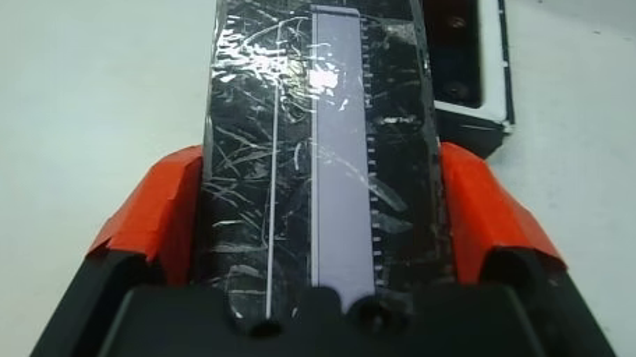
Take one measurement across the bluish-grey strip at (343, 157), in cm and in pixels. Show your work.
Physical size ≈ 1.4 cm
Edges: (311, 158), (367, 157)
Size in pixels = √((367 − 311)² + (158 − 157)²) = 56 px
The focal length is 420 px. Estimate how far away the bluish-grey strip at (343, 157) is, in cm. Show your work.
Distance = focal length × physical size / size in pixels = 420 × 1.4 / 56 = 10.5 cm
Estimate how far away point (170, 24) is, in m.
0.177
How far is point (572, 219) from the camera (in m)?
0.146
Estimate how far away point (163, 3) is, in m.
0.184
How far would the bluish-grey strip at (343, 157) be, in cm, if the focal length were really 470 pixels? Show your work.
Distance = focal length × physical size / size in pixels = 470 × 1.4 / 56 = 11.8 cm
